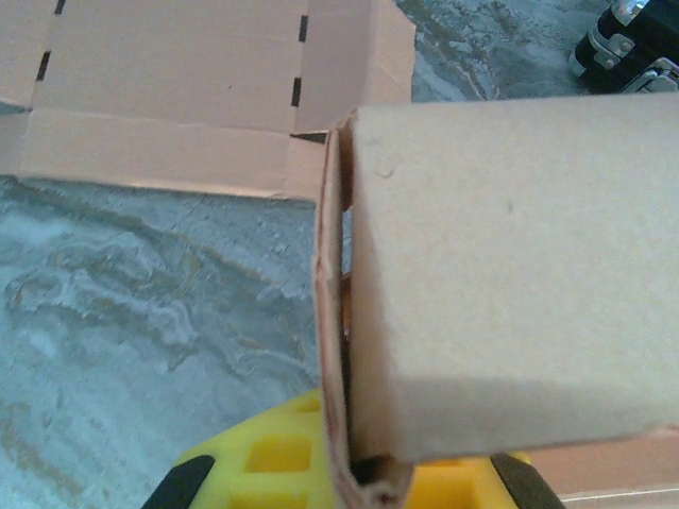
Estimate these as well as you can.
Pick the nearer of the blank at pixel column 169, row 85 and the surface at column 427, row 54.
the blank at pixel column 169, row 85
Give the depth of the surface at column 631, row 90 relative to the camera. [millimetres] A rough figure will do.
248 millimetres
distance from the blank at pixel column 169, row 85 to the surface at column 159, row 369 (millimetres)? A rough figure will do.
160 millimetres
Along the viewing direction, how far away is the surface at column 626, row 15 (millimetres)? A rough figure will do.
228 millimetres
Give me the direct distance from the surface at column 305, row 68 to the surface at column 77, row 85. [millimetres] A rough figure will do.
131 millimetres
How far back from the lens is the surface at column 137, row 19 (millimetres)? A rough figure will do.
250 millimetres
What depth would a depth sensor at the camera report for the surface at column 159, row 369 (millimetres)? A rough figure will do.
218 millimetres
